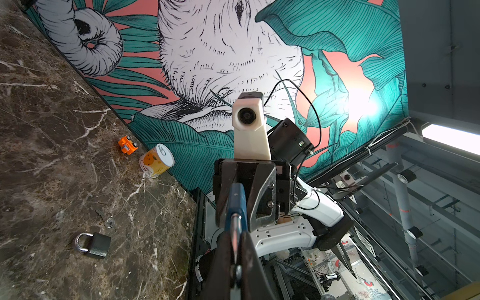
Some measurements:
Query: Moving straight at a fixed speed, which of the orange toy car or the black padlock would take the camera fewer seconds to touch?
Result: the black padlock
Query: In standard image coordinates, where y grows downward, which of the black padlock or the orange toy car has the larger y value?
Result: the black padlock
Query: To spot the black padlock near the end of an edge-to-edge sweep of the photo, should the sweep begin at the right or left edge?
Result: right
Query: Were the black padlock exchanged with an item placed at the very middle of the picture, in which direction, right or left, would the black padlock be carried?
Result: right
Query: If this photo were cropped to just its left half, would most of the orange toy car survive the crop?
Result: yes
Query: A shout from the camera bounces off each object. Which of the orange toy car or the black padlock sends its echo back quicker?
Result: the black padlock
